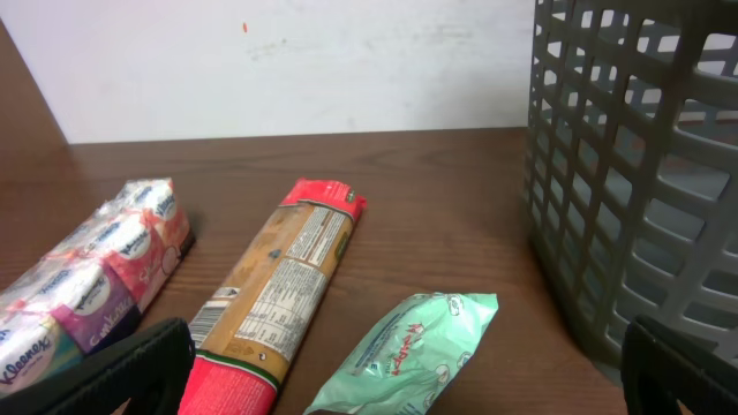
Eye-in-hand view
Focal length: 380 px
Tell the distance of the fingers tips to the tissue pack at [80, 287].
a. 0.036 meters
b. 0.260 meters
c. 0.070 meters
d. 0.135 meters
b. 0.260 meters
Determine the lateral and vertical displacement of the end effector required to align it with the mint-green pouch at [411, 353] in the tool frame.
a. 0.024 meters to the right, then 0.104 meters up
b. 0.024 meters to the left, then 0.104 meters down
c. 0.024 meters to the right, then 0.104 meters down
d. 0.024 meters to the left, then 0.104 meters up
c. 0.024 meters to the right, then 0.104 meters down
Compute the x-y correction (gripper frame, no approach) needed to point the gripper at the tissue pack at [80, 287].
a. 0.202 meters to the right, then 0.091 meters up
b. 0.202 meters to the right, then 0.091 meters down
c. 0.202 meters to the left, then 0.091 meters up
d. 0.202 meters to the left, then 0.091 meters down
d. 0.202 meters to the left, then 0.091 meters down
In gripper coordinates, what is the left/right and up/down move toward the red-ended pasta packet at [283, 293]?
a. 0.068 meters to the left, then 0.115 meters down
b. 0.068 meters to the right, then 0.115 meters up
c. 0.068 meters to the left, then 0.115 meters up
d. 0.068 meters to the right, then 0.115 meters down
a. 0.068 meters to the left, then 0.115 meters down
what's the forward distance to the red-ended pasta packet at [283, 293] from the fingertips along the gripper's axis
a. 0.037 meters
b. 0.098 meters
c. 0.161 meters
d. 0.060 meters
c. 0.161 meters
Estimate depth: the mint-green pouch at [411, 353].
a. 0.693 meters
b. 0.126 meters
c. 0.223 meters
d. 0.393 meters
c. 0.223 meters
